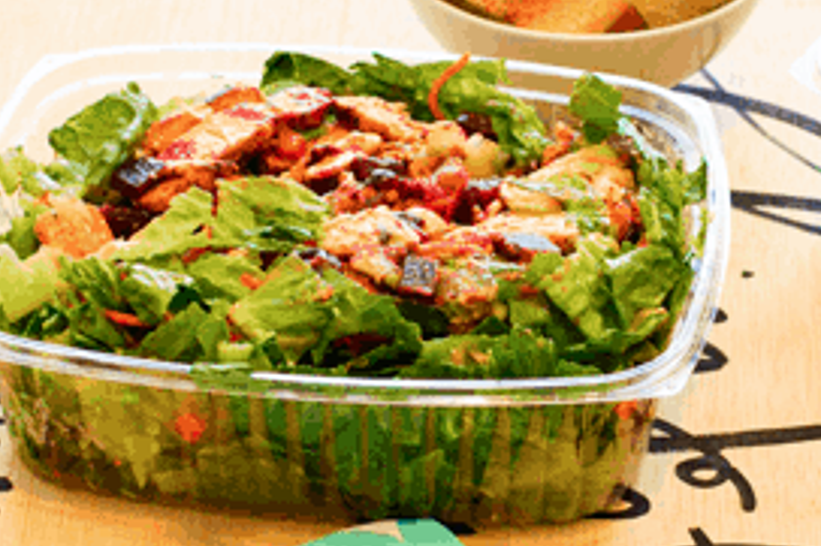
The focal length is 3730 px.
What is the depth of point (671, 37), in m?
1.14
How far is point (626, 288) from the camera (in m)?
1.01
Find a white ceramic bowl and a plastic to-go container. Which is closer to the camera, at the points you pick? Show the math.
White ceramic bowl: at (587, 46), depth ~ 112.8 cm
Plastic to-go container: at (321, 411), depth ~ 99.1 cm
Comparison: 99.1 < 112.8
Answer: plastic to-go container
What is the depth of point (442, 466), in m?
1.00
